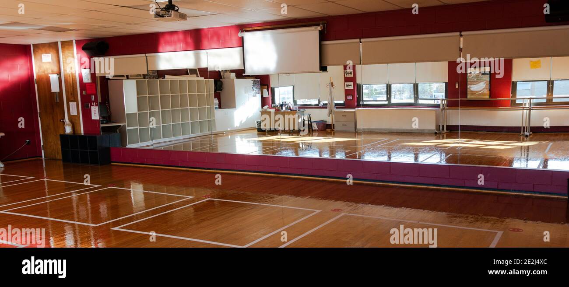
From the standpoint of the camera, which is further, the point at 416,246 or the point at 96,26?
the point at 96,26

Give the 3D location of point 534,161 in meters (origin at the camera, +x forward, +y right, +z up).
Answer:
(7.15, 3.93, -0.28)

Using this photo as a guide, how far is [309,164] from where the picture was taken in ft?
29.0

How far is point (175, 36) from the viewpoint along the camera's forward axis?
34.4ft

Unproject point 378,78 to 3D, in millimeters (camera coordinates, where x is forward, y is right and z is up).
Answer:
(9250, 1910, 1331)

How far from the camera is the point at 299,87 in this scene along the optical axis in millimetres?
9461

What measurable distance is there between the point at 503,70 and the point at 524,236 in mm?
3445

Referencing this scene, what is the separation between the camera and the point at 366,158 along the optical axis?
842 cm

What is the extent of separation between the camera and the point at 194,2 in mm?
7211

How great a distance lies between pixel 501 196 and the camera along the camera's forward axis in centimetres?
696

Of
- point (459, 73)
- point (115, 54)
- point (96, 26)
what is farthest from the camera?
point (115, 54)

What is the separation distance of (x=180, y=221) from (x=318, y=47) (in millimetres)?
4476

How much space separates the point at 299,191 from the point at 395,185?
67.2 inches

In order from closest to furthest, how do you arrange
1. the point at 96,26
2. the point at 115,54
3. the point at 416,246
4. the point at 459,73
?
1. the point at 416,246
2. the point at 459,73
3. the point at 96,26
4. the point at 115,54

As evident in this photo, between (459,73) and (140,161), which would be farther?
(140,161)

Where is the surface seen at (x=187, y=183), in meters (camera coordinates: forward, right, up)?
(8.83, -1.87, -0.79)

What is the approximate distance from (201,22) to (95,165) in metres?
4.84

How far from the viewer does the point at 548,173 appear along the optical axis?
6777 mm

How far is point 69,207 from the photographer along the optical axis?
7238 mm

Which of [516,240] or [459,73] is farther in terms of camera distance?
[459,73]

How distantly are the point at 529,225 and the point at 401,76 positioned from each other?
4.10 m

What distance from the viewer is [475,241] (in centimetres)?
500

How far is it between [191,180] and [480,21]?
603 cm
